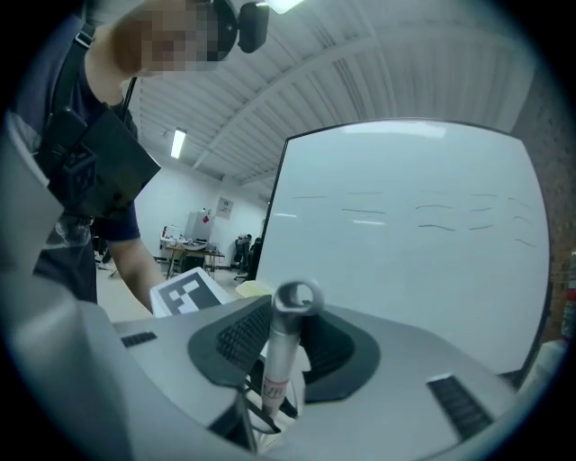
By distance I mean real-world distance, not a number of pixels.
The Euclidean distance from the spot at (265, 274) to the spot at (343, 231) measures 34 cm.
As the crow flies, the spot at (266, 289) to the spot at (222, 167) is 396 cm.
The spot at (299, 138) and the spot at (343, 231) differ in depth, and the closer of them is the spot at (343, 231).
